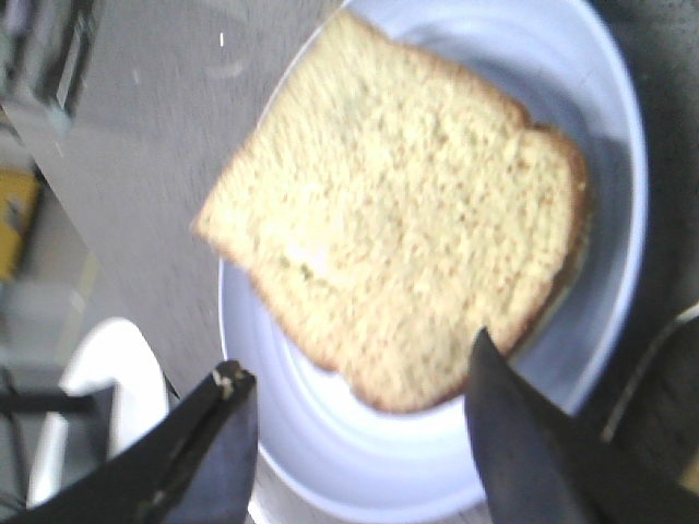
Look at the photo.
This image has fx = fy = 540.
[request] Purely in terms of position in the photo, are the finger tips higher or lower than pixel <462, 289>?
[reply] lower
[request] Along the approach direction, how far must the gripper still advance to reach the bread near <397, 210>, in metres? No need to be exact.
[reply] 0.06
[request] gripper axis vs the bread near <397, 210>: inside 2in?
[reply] yes
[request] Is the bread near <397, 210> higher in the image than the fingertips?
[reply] yes
